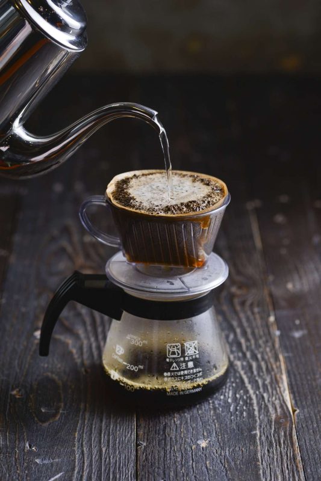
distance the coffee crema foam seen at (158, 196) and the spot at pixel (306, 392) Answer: Somewhere around 22.2 cm.
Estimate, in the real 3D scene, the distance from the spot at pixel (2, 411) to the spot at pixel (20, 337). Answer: The distance is about 11.0 cm.
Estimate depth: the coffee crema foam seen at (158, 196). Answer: 82.3 cm.
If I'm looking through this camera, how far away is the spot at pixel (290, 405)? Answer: 85.4 cm.
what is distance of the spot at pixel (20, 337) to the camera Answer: Somewhere near 93.9 cm.
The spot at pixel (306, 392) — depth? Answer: Maybe 87.0 cm.
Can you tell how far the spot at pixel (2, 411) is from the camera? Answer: It's roughly 84.4 cm from the lens.
